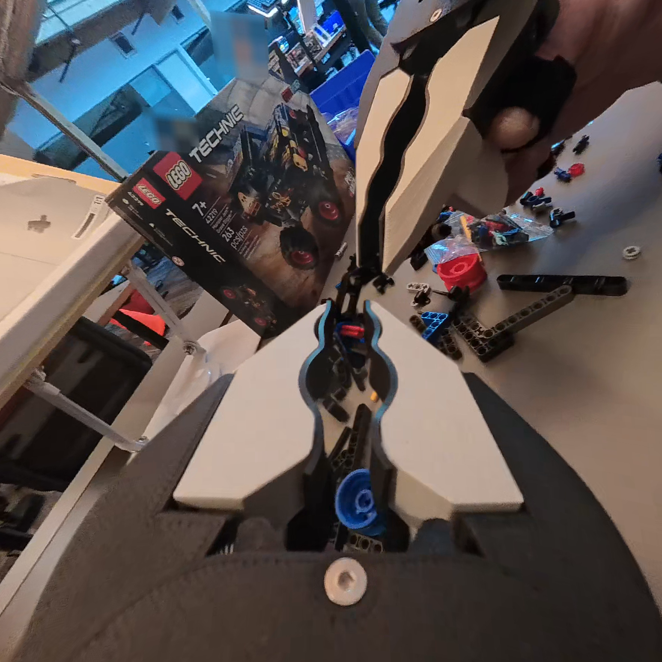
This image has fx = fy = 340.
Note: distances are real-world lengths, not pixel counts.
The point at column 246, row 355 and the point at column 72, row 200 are 22 centimetres apart.
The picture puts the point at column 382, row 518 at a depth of 17 centimetres.
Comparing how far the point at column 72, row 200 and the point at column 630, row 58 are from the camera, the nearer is the point at column 630, row 58.
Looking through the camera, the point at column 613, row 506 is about 13 centimetres away.
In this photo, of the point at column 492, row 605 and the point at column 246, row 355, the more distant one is the point at column 246, row 355.
